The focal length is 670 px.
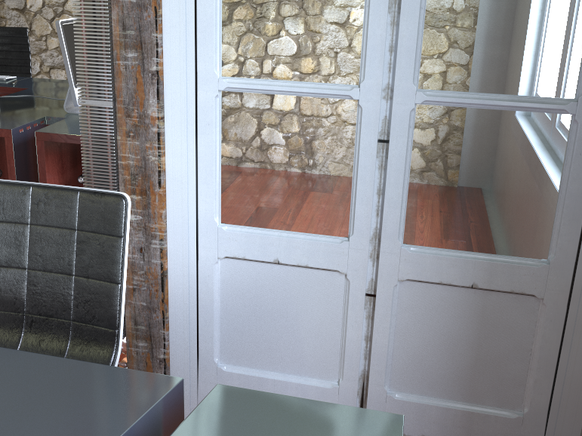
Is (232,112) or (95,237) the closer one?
(95,237)

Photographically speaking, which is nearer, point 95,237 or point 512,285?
point 95,237

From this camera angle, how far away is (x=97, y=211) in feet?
5.67

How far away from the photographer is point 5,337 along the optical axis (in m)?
1.81

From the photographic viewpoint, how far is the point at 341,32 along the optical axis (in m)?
1.77

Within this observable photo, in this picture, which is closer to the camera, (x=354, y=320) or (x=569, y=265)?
(x=569, y=265)

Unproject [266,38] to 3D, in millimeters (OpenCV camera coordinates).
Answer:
(-67, -494, 1819)

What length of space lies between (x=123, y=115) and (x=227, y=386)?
0.94 metres

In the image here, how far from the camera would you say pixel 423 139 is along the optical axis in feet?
6.02

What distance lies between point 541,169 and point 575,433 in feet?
2.67

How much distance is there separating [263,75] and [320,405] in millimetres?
929

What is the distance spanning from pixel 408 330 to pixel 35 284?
108cm

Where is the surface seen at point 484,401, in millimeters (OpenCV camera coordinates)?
(582, 553, 2079)

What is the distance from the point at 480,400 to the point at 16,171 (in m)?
2.28

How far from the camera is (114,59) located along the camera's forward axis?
1903mm

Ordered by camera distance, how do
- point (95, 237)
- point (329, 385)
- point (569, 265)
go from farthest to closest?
point (329, 385) → point (569, 265) → point (95, 237)

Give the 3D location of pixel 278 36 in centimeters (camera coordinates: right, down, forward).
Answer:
(-3, -50, 181)

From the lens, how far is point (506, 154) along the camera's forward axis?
1804 mm

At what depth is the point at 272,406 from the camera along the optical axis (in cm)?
134

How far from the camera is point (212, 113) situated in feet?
6.27

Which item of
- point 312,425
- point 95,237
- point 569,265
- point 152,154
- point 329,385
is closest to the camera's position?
point 312,425

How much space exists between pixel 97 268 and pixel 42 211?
22 centimetres

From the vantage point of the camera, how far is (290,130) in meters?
1.90
